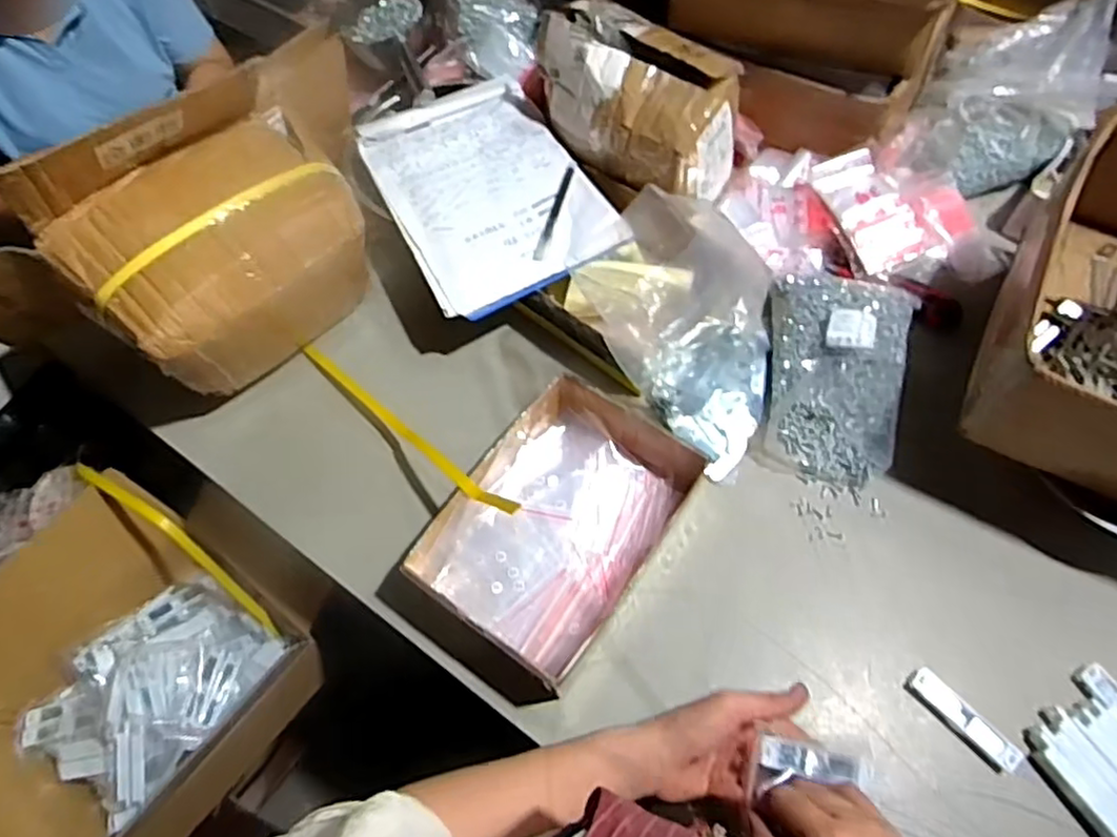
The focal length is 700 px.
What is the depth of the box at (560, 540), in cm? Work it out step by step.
Edge pixels: (640, 412), (453, 658)
Physical size ~ 29.4 cm
Size in the image = sqrt((640 - 453)**2 + (658 - 412)**2) = 309 px
Depth = focal length * physical size / size in the image = 700 * 29.4 / 309 = 66.6 cm
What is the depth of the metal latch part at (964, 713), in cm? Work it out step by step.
Edge pixels: (910, 673), (1017, 768)
Physical size ~ 12.4 cm
Size in the image = sqrt((1017 - 910)**2 + (768 - 673)**2) = 143 px
Depth = focal length * physical size / size in the image = 700 * 12.4 / 143 = 60.7 cm
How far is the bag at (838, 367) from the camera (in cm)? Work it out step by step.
Edge pixels: (835, 276), (835, 487)
Physical size ~ 21.7 cm
Size in the image = 487 - 276 = 211 px
Depth = focal length * physical size / size in the image = 700 * 21.7 / 211 = 72.0 cm
